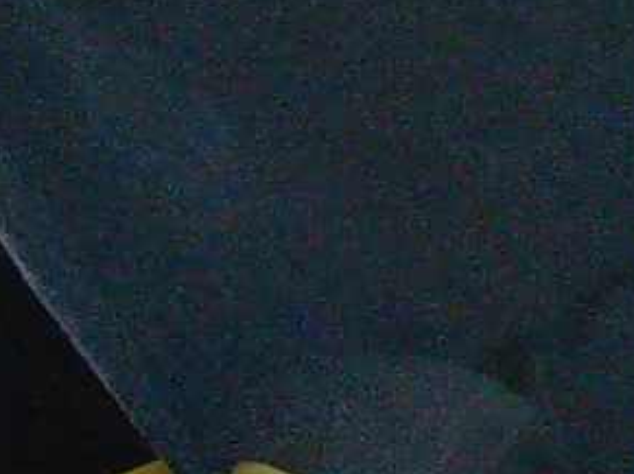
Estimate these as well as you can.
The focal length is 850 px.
Pixel <453, 158> sits 0.30 m from the camera.
Looking at pixel <184, 60> and pixel <604, 237>, the one further back is pixel <604, 237>.
The z-distance from the camera to pixel <556, 337> is 0.30 m.
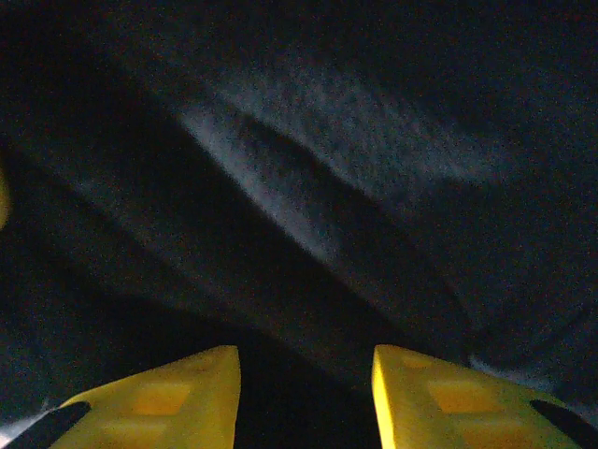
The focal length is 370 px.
Pixel <453, 404> sits 0.07 m from the camera.
Looking at pixel <295, 345> and pixel <0, 189>, the one further back is pixel <295, 345>.
The z-distance from the camera to pixel <517, 393> is 0.07 m.
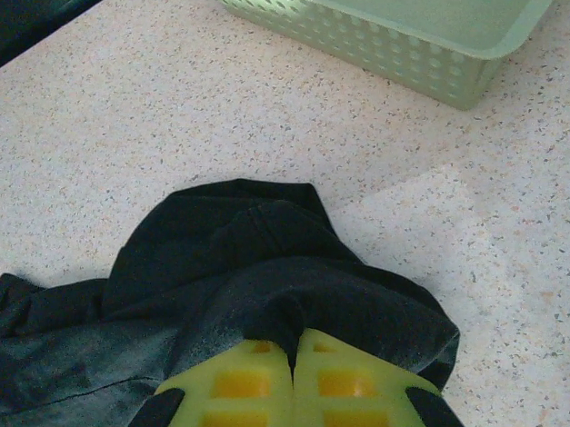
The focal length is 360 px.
Pixel <143, 291> sits 0.31 m from the camera.
Looking at pixel <238, 351> and pixel <178, 161>, the one further back is pixel <178, 161>.
The z-distance from the camera to pixel <309, 111> is 0.32 m.
